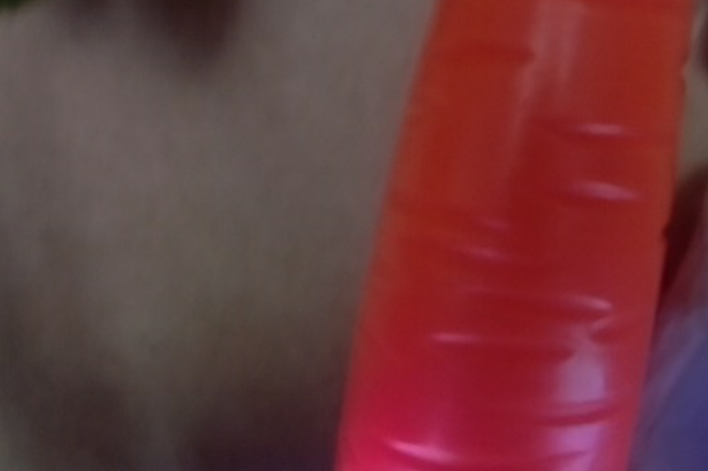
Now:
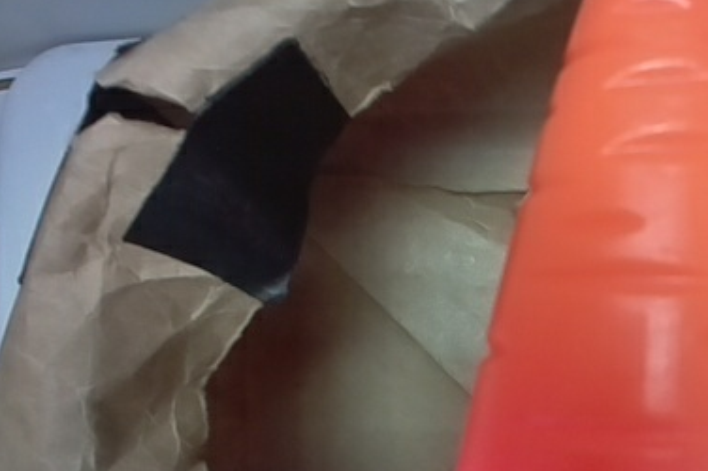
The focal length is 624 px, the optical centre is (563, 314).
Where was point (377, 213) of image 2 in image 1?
out of view
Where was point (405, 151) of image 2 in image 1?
out of view
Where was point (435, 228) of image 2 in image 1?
out of view
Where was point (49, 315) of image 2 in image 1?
out of view
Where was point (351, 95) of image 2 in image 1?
out of view
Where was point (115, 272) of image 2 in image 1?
out of view
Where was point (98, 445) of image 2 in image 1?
out of view
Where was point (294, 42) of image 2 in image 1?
out of view
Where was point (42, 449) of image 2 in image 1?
out of view
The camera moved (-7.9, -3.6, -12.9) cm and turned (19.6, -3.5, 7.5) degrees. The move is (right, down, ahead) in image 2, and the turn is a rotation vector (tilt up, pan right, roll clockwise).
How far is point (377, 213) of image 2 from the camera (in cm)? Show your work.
In image 1: out of view, so can't triangulate
Depth by eye ≈ 18.6 cm
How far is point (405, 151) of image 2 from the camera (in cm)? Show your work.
In image 1: out of view, so can't triangulate
Depth by eye ≈ 18.4 cm
